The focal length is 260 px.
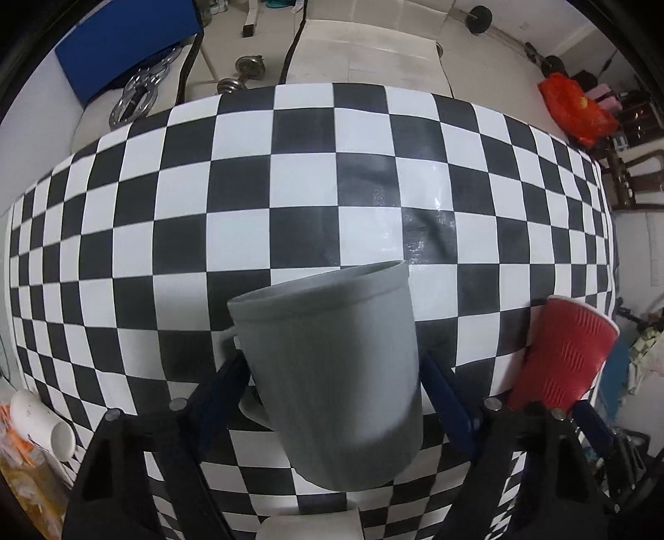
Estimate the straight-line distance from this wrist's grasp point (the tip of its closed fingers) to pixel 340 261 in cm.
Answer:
5.8

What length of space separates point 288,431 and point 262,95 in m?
0.22

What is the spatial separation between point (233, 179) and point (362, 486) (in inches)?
7.62

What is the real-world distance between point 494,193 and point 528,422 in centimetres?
18.5

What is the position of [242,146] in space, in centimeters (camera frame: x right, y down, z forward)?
(-6.4, -9.5, 15.4)

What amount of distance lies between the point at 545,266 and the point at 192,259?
305mm

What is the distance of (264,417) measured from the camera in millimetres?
121

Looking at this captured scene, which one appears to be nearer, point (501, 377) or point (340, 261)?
point (340, 261)

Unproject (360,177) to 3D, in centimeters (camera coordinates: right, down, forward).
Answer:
(1.9, -7.1, 16.4)

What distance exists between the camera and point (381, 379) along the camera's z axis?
0.09 meters

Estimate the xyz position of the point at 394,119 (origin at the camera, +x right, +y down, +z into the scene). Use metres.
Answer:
(0.048, -0.127, 0.166)

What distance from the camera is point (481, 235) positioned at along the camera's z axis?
0.578 feet

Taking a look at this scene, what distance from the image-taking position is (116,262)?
14.4 centimetres

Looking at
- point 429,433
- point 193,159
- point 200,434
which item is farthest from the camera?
point 429,433

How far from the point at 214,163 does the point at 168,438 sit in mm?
166

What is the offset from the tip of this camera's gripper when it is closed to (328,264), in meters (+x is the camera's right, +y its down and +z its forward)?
(-0.003, -0.046, 0.032)

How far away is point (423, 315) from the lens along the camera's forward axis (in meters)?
0.17

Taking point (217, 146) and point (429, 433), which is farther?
point (429, 433)

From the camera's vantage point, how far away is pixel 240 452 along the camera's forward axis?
0.16 m

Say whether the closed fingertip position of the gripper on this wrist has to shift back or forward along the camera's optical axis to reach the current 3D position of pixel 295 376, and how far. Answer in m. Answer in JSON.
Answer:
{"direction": "back", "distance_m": 0.044}

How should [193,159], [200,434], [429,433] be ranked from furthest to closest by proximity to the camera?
[429,433], [193,159], [200,434]

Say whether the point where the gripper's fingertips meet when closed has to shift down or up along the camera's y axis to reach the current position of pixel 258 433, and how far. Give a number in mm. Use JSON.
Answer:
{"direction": "down", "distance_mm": 77}

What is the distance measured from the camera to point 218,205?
0.503ft

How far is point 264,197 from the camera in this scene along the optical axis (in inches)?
6.18

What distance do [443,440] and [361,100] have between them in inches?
11.47

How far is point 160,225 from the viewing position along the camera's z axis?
14.8cm

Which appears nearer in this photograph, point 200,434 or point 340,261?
point 200,434
